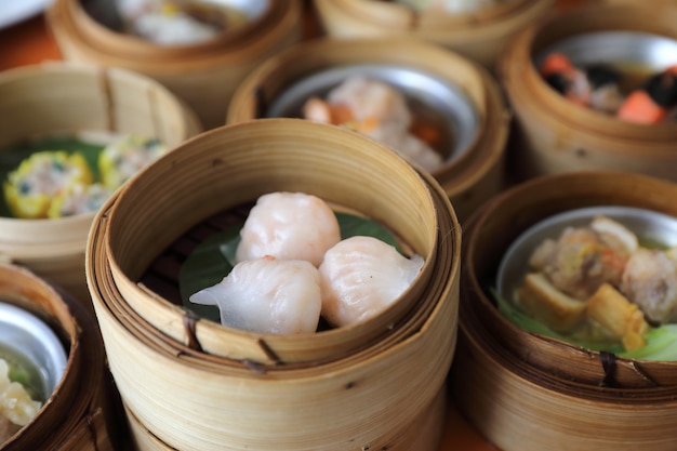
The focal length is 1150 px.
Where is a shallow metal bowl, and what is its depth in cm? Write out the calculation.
Location: (408, 83)
Endpoints: (293, 83), (477, 114)
Size in the image = sqrt((477 - 293)**2 + (114 - 83)**2) = 187 px
Real size ~ 9.5 cm
Distance = focal length * real size / size in the image = 1150 * 9.5 / 187 = 58.4 cm
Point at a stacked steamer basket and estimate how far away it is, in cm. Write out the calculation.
Location: (420, 84)
Endpoints: (266, 61), (506, 136)
Size in the image = sqrt((506 - 266)**2 + (136 - 61)**2) = 251 px
Real size ~ 12.7 cm
Distance = focal length * real size / size in the image = 1150 * 12.7 / 251 = 58.2 cm
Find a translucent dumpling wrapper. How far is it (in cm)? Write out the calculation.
Location: (267, 296)
Endpoints: (190, 296), (321, 297)
Size in the image = sqrt((321 - 190)**2 + (297 - 296)**2) = 131 px
Real size ~ 4.7 cm
Distance = focal length * real size / size in the image = 1150 * 4.7 / 131 = 41.3 cm
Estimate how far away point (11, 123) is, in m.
0.590
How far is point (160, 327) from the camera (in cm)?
39.1
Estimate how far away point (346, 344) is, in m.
0.386
